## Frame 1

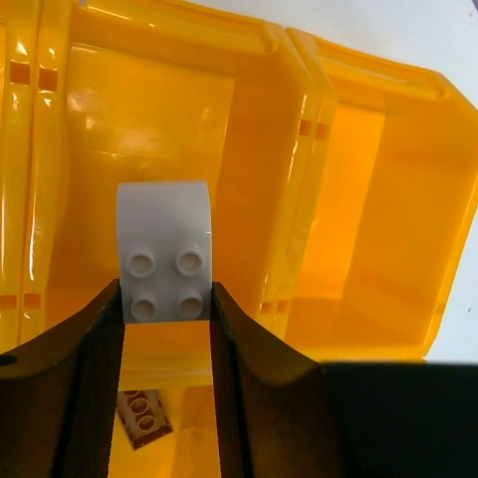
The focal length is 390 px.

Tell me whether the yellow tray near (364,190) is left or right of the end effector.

Right

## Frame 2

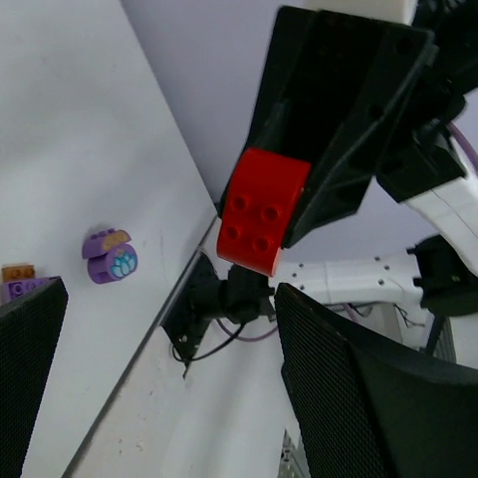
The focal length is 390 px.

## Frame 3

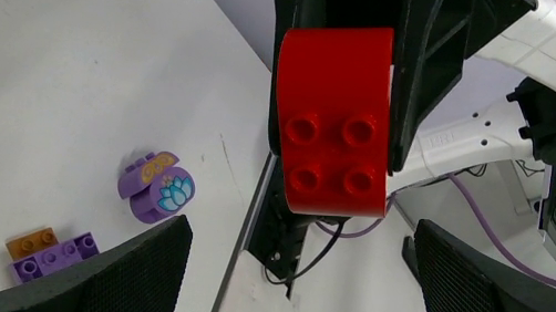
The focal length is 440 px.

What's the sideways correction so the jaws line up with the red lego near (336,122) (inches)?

0.4 in to the right

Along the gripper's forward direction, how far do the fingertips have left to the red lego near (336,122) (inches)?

0.2 in

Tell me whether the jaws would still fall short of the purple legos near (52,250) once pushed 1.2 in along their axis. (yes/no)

Yes

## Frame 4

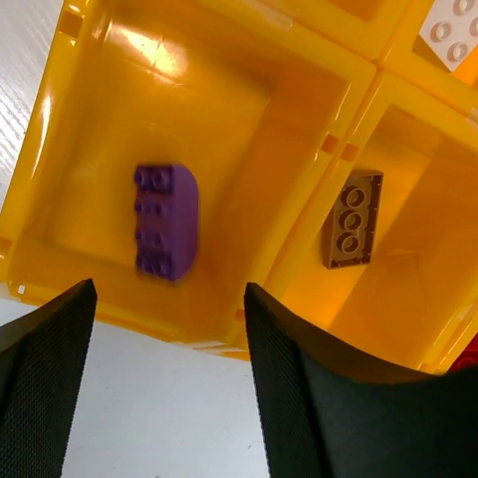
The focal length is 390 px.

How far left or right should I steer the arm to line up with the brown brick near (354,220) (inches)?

4.6 in to the right

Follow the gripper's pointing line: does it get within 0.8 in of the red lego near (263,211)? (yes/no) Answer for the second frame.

No

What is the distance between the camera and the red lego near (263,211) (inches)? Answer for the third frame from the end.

6.9 in

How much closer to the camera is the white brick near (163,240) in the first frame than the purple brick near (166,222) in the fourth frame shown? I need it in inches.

3.3 in

